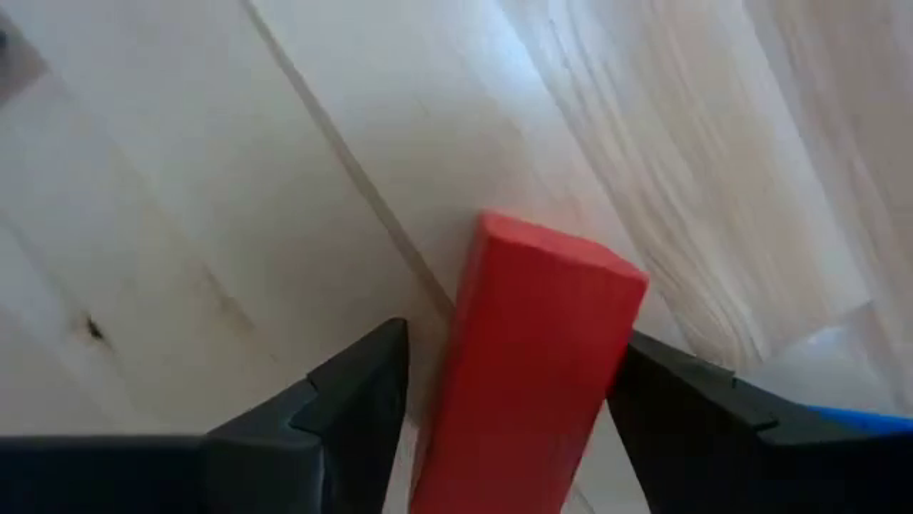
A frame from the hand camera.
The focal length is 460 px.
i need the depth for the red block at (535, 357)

8.0 centimeters.

